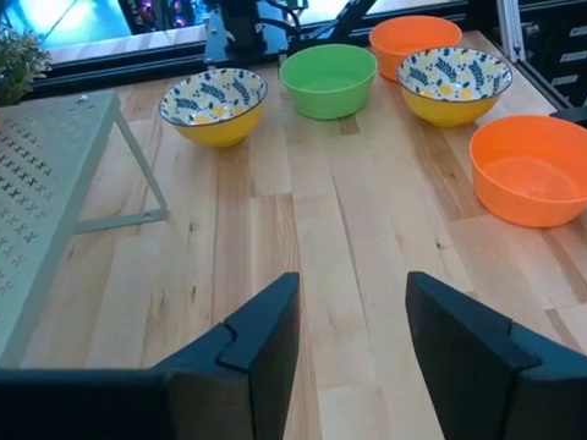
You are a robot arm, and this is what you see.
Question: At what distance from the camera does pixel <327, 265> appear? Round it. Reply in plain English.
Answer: The camera's distance to pixel <327, 265> comes out to 34 cm.

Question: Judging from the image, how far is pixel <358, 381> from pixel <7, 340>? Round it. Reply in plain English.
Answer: Pixel <358, 381> and pixel <7, 340> sit about 20 cm from each other.

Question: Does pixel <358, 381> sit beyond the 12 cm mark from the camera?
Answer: Yes.

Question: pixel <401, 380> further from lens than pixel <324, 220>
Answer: No.

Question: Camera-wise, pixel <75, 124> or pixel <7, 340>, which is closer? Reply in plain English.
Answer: Of pixel <7, 340> and pixel <75, 124>, the one nearer the lens is pixel <7, 340>.

